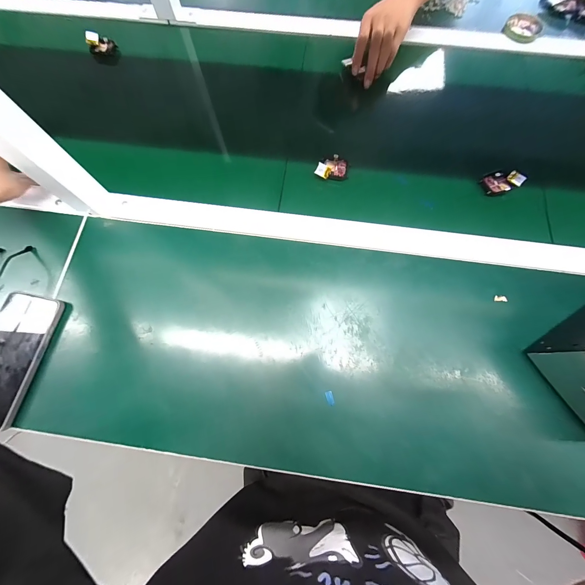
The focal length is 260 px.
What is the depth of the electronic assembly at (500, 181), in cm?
41.5
